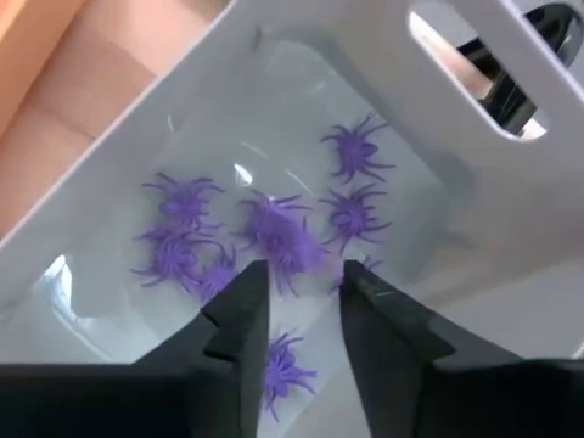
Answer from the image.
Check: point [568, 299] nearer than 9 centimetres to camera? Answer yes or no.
no
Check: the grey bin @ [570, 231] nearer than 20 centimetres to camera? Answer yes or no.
yes
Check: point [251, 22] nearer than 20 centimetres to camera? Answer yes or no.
yes
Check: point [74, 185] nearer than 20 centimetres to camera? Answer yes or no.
yes
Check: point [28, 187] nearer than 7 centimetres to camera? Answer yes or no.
no
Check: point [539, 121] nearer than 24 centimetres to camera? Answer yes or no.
yes
